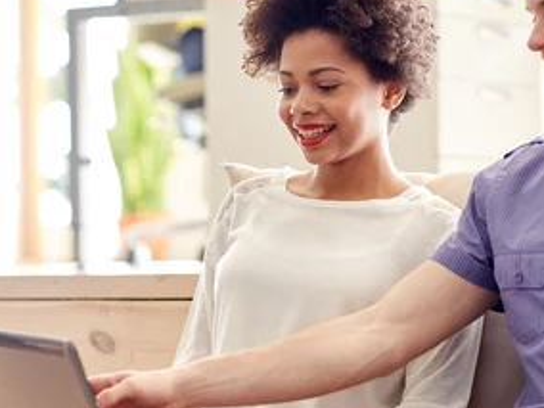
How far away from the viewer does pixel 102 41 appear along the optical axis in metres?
6.96

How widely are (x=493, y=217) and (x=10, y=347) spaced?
541mm

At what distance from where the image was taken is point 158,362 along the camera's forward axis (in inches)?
98.1

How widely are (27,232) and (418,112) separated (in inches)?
133

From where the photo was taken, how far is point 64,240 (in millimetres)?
6810

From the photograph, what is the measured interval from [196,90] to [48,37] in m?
2.18

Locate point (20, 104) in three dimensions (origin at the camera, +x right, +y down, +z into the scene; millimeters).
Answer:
(-1026, -407, 6666)

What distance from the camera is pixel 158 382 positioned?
174cm

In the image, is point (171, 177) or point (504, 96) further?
point (171, 177)

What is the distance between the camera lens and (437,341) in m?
1.79

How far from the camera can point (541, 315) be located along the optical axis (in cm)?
169

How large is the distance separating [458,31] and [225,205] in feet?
5.36

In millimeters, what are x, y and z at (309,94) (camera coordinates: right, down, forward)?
(45, -132, 1944)

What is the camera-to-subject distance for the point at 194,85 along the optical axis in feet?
15.5

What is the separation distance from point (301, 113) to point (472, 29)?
179cm

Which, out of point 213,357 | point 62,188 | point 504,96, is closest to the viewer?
point 213,357

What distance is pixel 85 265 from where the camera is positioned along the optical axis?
415cm

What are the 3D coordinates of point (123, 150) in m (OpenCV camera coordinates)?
(-0.59, -0.21, 6.45)

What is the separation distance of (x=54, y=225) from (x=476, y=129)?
11.3ft

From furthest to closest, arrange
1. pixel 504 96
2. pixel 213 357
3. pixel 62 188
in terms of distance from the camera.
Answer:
1. pixel 62 188
2. pixel 504 96
3. pixel 213 357

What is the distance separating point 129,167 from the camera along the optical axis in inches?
254

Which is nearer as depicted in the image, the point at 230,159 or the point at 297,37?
the point at 297,37

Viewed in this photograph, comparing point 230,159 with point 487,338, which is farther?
point 230,159
